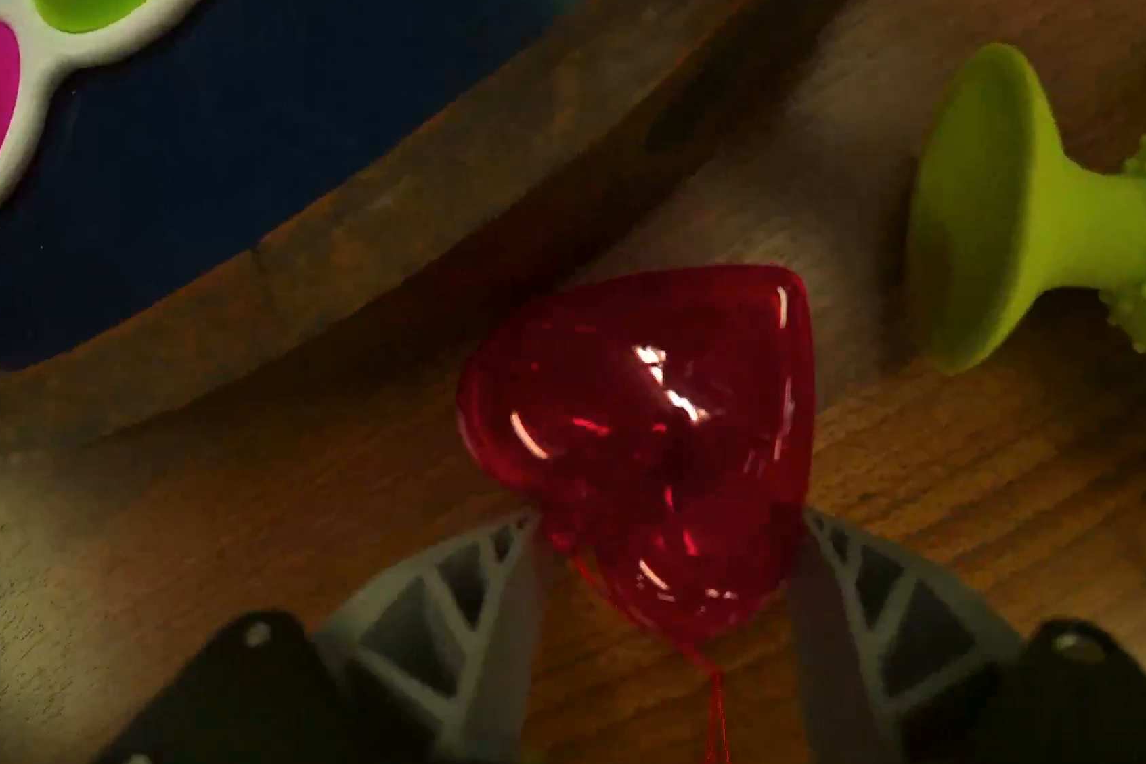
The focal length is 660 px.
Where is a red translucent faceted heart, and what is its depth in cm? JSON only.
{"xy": [645, 407], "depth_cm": 11.5}
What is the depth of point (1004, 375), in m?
0.126
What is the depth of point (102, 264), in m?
0.121
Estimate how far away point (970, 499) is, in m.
0.126
